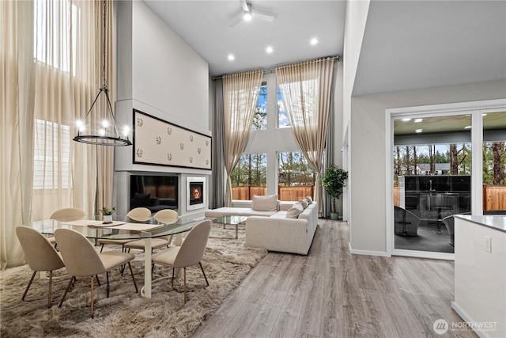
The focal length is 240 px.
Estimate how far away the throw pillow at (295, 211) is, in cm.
395.7
